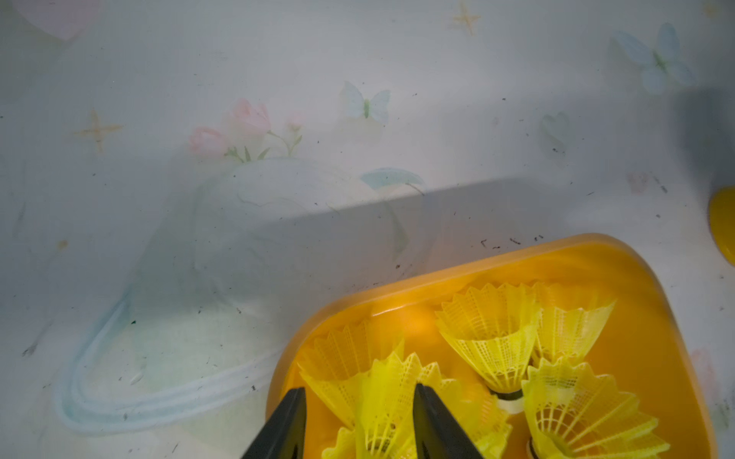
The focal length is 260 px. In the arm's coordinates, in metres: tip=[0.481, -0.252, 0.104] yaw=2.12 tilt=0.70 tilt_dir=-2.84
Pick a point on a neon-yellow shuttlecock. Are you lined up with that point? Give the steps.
Neon-yellow shuttlecock: pixel (565, 393)
Going straight down, the gripper lands at: (332, 348)
Error right in the image: about 0.144 m
Error up in the image: about -0.023 m
Image right, in the arm's axes = (cos(yaw), sin(yaw)) = (cos(2.12), sin(2.12)) = (-0.522, 0.853)
Image up, in the arm's axes = (-sin(yaw), cos(yaw)) = (-0.853, -0.522)
Move = error right * image right + error up * image up = 0.144 * (-0.522, 0.853) + (-0.023) * (-0.853, -0.522) = (-0.056, 0.135) m
Target = tip + move = (0.481, -0.252) + (-0.056, 0.135) = (0.425, -0.117) m
Length of the move = sqrt((-0.056)^2 + 0.135^2) = 0.146 m
Lined up (within 0.02 m)? 0.146 >= 0.02, so no
